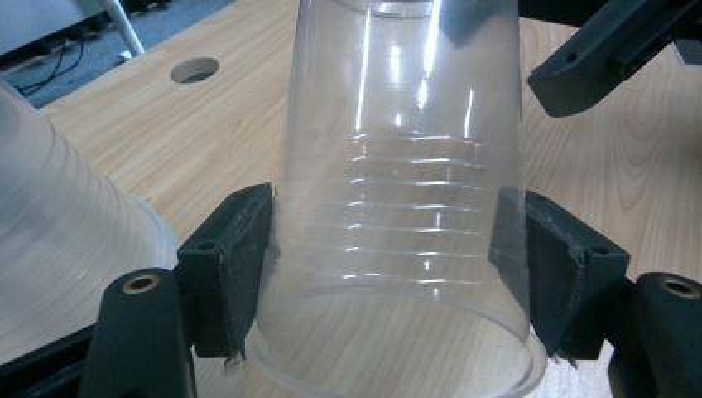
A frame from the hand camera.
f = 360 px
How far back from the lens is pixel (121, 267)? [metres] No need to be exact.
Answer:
0.10 metres
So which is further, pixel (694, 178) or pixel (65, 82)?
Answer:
pixel (65, 82)
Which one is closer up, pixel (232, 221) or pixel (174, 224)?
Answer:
pixel (232, 221)
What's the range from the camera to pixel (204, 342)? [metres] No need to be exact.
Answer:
0.07 metres
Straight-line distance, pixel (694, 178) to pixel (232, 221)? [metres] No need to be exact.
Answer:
0.30 metres
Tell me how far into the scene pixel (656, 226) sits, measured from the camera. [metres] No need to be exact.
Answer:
0.21 metres
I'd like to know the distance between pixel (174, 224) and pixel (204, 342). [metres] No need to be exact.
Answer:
0.19 metres
